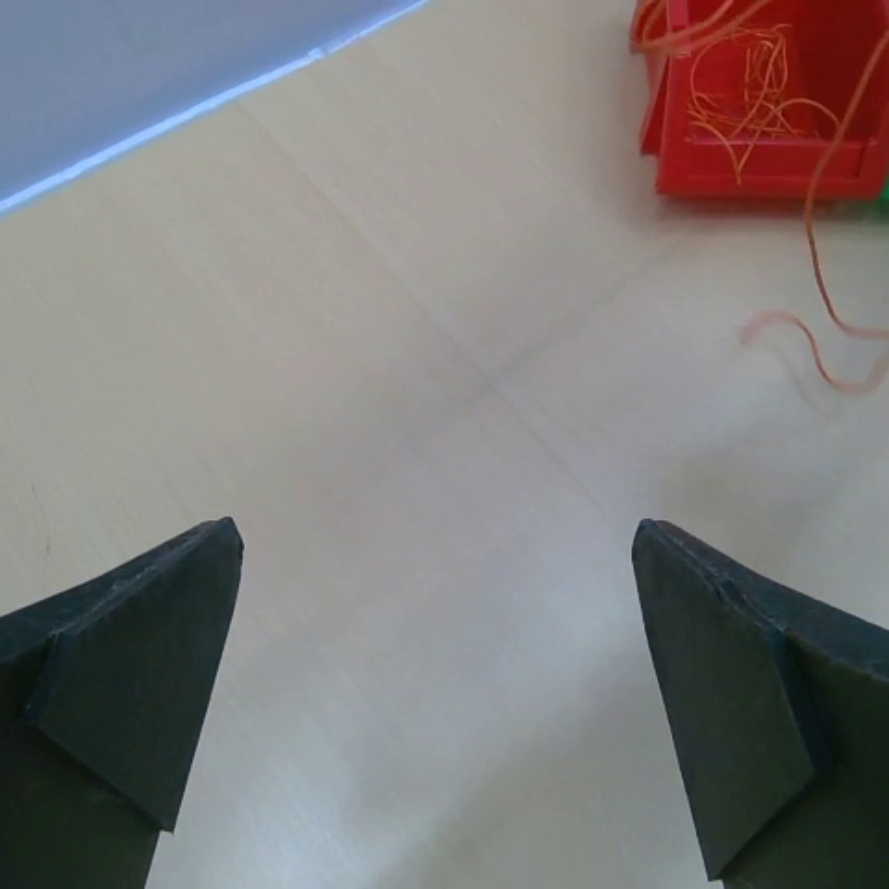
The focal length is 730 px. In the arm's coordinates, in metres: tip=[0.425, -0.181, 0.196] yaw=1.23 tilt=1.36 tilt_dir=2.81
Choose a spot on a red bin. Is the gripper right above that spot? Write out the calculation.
Red bin: at (832, 36)
Spot straight below the gripper: (459, 682)
Offset right in the picture ≈ 0.214 m
Offset up in the picture ≈ 0.344 m
Picture right, in the arm's axes = (cos(yaw), sin(yaw)) = (cos(1.23), sin(1.23)) = (0.334, 0.942)
Picture up, in the arm's axes = (-sin(yaw), cos(yaw)) = (-0.942, 0.334)
Move = offset right × picture right + offset up × picture up = 0.214 × (0.334, 0.942) + 0.344 × (-0.942, 0.334) = (-0.253, 0.316) m
New position = tip + move = (0.425, -0.181) + (-0.253, 0.316) = (0.172, 0.135) m
Distance to move = √((-0.253)² + 0.316²) = 0.405 m
Lined up (within 0.02 m)? 0.405 ≥ 0.02, so no
